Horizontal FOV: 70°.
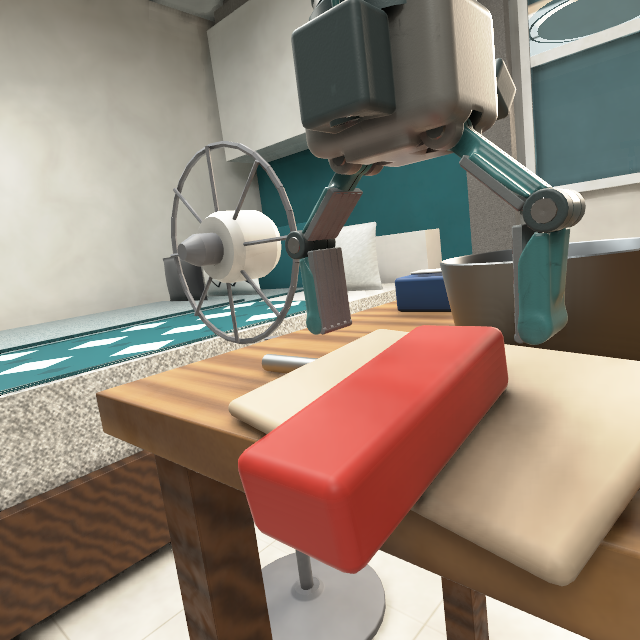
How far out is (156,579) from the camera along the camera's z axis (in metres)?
1.237

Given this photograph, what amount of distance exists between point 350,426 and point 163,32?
13.636 feet

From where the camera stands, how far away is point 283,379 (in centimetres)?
31.8

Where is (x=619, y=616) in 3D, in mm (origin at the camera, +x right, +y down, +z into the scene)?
(98, 97, 150)

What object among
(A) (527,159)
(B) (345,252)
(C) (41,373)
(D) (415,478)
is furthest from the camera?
(A) (527,159)

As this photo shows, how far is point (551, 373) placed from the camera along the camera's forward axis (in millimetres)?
241

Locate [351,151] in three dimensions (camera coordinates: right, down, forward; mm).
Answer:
(13, -72, 194)

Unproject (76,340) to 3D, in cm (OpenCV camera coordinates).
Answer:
(-94.3, 7.9, 176.7)

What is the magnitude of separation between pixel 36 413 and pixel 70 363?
219 mm

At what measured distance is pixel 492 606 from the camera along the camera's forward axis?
1011 millimetres

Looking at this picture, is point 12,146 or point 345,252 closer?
point 345,252

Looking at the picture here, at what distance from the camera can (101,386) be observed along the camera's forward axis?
121.8 centimetres

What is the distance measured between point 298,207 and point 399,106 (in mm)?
3821

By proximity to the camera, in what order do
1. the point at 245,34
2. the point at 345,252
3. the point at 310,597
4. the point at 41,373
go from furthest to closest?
the point at 245,34
the point at 345,252
the point at 41,373
the point at 310,597

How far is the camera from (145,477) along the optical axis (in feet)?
4.170

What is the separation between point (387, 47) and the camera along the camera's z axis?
16.4cm

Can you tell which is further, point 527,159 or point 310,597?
point 527,159

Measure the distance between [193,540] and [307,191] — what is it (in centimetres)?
359.5

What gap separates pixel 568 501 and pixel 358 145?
154mm

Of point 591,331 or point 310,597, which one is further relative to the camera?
point 310,597

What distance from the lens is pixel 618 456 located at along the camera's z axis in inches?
6.65

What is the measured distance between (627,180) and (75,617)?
2.887 metres

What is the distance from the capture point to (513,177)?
0.167 meters
